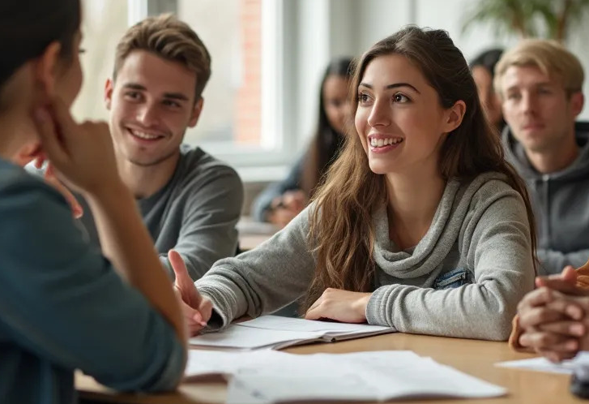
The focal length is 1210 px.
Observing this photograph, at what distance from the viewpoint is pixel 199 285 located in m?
2.30

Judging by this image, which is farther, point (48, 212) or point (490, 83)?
point (490, 83)

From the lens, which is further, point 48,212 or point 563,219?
point 563,219

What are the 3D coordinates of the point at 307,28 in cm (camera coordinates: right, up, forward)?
(7, 95, 659)

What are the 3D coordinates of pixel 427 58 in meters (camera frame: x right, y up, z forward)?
(0.27, 0.29, 2.45)

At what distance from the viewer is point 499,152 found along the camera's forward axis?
2535mm

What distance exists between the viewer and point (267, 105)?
21.5 feet

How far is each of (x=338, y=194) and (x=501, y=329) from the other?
53cm

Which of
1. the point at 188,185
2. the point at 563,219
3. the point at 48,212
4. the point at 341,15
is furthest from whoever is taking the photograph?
the point at 341,15

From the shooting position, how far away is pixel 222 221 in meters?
2.84

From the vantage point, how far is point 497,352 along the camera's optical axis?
77.9 inches

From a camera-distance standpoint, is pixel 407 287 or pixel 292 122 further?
pixel 292 122

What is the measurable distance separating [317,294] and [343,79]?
9.12 feet

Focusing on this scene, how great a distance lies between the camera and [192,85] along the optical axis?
2896mm

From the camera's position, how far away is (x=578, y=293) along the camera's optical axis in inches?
73.0

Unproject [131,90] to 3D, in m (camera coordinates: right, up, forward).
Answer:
(-0.38, 0.26, 2.86)

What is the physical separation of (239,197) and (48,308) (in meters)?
1.53

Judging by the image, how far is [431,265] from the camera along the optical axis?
2.35 m

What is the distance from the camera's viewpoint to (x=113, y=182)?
5.48 feet

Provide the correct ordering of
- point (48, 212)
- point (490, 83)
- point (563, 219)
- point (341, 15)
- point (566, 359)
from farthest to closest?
point (341, 15) → point (490, 83) → point (563, 219) → point (566, 359) → point (48, 212)

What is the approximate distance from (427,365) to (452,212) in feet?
2.11

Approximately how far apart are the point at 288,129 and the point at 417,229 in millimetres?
4180

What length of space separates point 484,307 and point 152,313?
2.51 ft
